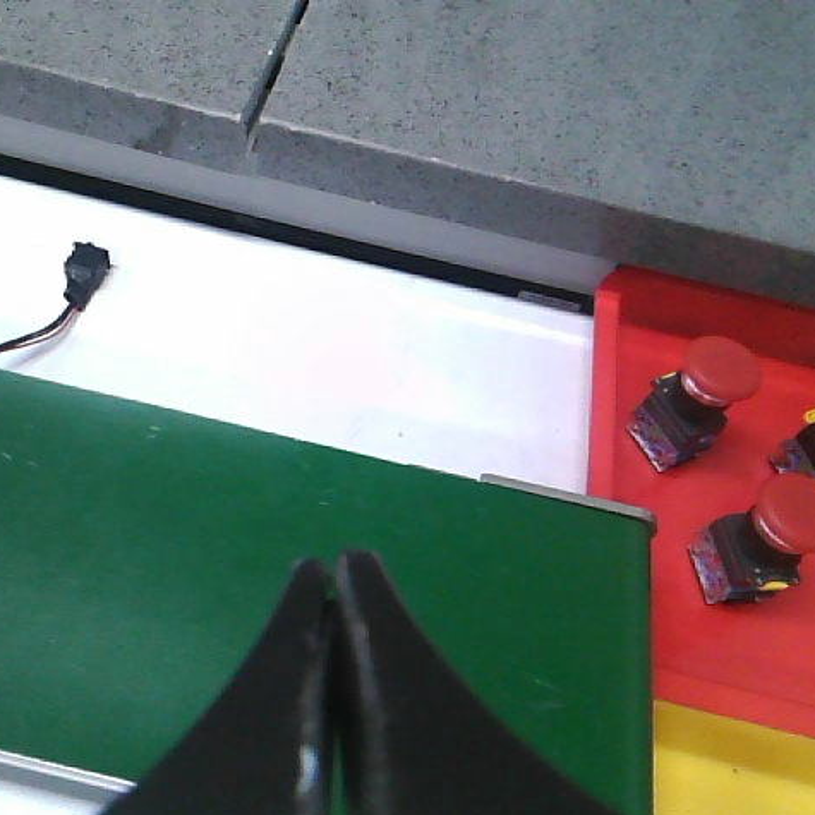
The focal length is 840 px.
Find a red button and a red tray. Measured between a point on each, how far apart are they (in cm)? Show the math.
Red button: at (796, 515), depth ≈ 36.6 cm
Red tray: at (791, 661), depth ≈ 40.7 cm
Difference across the image ≈ 7.8 cm
Depth difference = 40.7 - 36.6 = 4.1 cm
Straight-line distance = sqrt(difference across the image^2 + depth difference^2) = sqrt(7.8^2 + 4.1^2) = 8.8 cm
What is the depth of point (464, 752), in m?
0.070
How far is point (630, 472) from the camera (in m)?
0.456
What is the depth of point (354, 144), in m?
0.449
